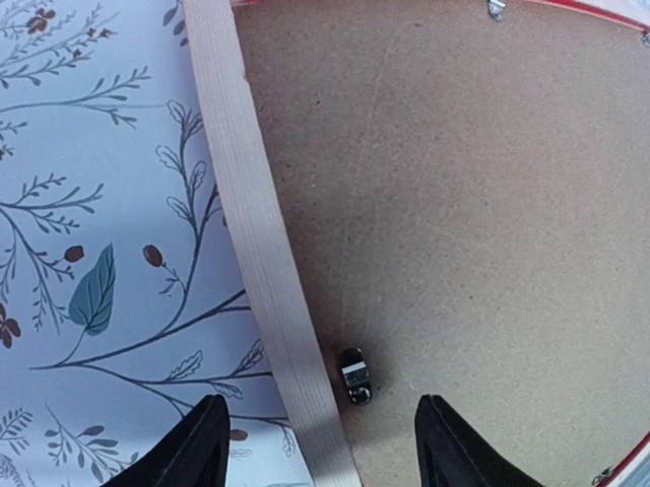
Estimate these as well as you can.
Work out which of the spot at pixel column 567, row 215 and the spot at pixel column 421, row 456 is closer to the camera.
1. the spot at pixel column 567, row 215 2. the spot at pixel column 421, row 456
2

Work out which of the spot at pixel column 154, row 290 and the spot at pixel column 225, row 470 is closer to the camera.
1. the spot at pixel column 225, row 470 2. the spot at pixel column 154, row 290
1

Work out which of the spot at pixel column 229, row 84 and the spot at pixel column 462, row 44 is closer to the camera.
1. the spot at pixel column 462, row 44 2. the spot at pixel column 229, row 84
2

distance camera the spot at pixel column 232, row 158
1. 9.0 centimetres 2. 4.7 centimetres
1

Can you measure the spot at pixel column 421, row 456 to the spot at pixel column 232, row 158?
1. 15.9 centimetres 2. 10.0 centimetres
2

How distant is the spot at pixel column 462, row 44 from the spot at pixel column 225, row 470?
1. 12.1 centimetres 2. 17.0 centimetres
2

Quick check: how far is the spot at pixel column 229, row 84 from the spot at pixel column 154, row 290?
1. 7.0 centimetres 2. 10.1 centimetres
1

